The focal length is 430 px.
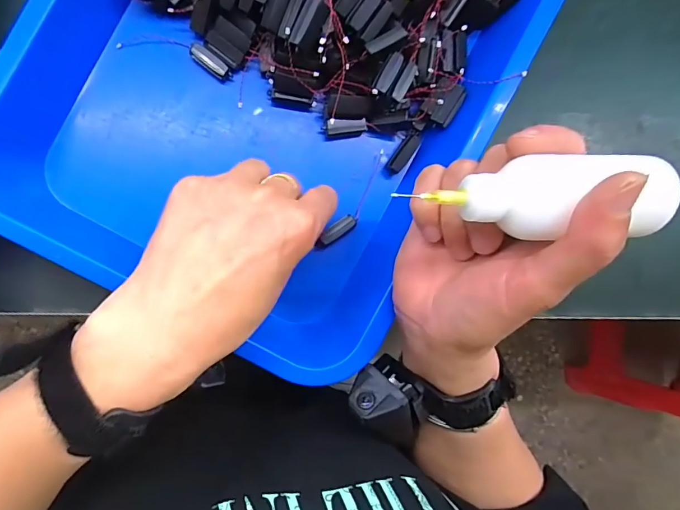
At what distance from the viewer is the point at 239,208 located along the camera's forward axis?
0.198 metres

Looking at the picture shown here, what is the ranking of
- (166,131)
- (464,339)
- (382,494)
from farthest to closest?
(166,131)
(382,494)
(464,339)

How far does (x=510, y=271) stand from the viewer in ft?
0.671

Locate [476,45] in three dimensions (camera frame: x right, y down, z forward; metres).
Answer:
(0.095, -0.150, 0.321)

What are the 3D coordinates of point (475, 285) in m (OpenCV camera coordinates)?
(0.063, 0.015, 0.214)

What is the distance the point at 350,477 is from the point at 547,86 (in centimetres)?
31.4

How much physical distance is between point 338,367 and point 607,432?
117.2 centimetres

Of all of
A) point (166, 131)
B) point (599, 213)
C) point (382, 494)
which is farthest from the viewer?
point (166, 131)

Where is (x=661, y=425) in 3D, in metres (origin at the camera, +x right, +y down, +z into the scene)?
(0.853, 0.458, 1.258)

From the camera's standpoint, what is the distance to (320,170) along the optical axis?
0.302 m

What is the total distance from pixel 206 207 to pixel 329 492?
0.174 m

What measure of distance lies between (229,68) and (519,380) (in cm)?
108.8

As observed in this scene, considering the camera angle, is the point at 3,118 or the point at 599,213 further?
the point at 3,118

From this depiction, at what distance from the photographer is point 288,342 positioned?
273 millimetres

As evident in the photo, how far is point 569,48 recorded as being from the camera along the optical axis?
34.3 cm

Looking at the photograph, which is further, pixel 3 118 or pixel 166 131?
pixel 166 131

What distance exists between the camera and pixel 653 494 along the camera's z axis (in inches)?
47.73

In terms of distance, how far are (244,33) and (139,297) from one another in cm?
18.5

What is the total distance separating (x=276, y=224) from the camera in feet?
0.660

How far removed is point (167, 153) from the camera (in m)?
0.282

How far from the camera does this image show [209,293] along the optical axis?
0.193 m

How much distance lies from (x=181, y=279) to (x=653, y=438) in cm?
144.4
